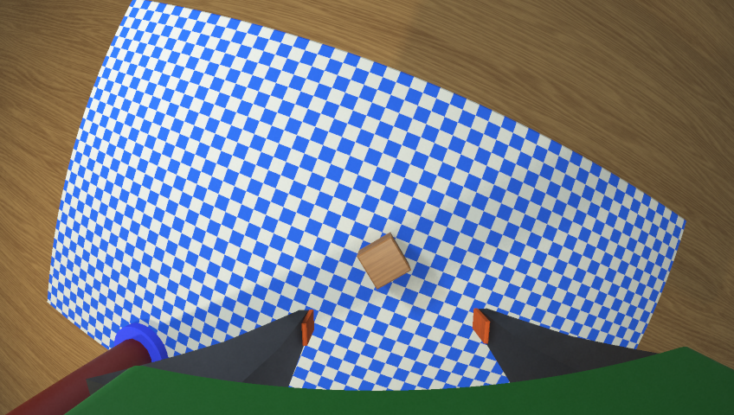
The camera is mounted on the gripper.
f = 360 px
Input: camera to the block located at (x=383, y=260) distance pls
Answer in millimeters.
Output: About 368 mm from the camera.
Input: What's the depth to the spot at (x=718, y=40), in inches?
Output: 37.9 in, roughly.
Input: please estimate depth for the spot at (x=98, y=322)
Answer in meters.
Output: Looks like 0.431 m.
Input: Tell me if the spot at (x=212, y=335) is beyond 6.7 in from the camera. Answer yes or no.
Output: yes
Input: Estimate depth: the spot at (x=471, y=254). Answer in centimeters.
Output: I'd say 40.5 cm.
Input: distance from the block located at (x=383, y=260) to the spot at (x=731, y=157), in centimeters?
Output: Somewhere around 171.0 cm.
